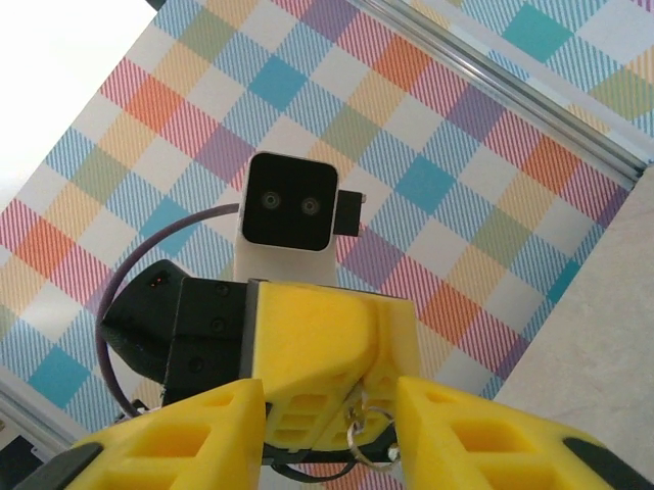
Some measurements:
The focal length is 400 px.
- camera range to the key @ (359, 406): 4.1in
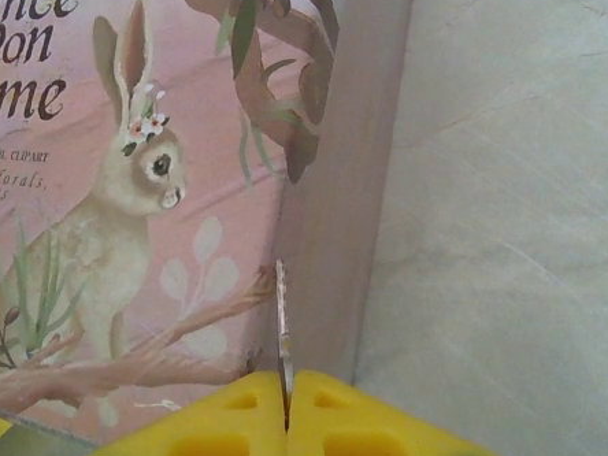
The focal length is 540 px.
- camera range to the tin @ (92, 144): 4.6in
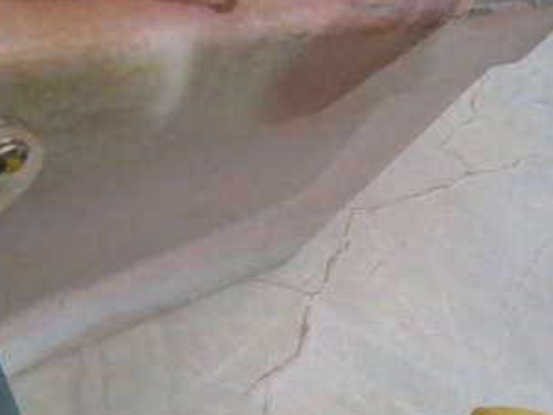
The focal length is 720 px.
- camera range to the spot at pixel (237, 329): 6.1in
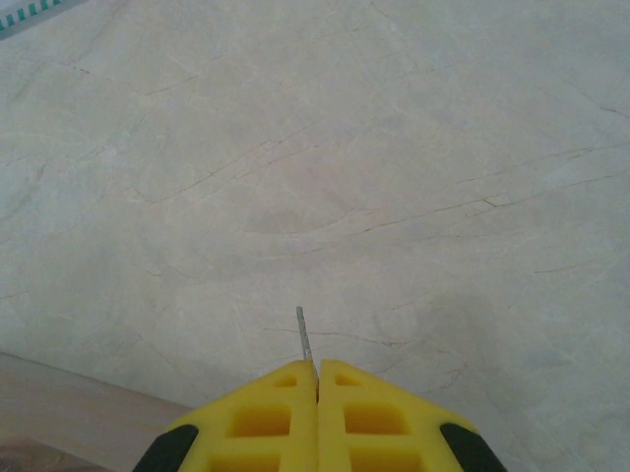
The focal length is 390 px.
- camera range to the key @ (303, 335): 6.4in
